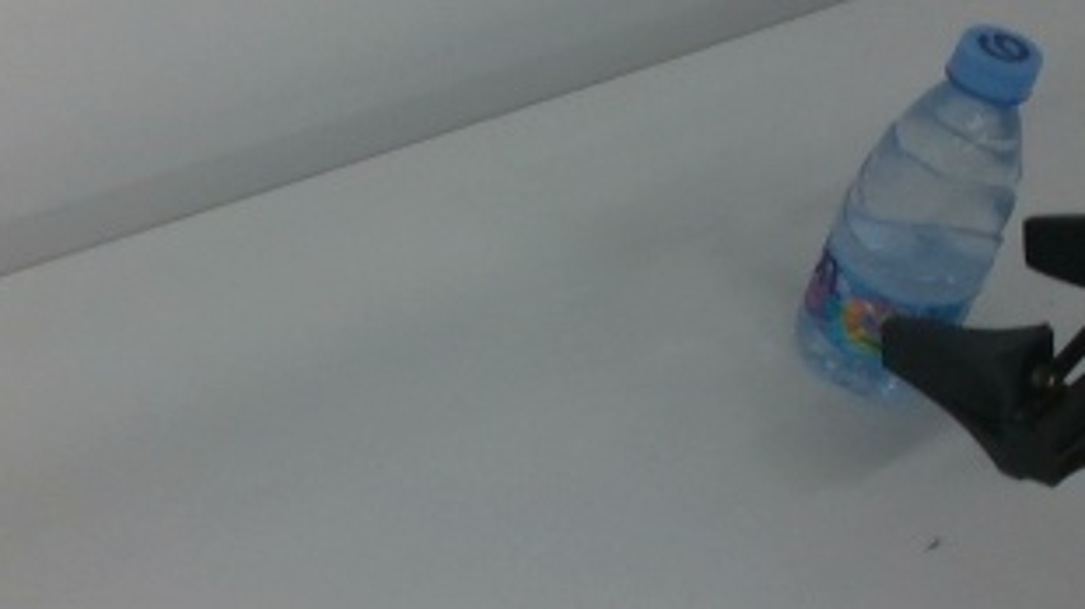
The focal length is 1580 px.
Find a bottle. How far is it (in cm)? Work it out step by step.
Pixel: (915, 225)
Edges: (855, 177), (1003, 242)
Size in pixels = √((1003 − 855)² + (242 − 177)²) = 162 px
Real size ≈ 6.3 cm
Distance = focal length × real size / size in pixels = 1580 × 6.3 / 162 = 61.4 cm
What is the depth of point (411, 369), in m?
0.656
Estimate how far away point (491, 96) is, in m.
0.871
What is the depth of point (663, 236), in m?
0.729
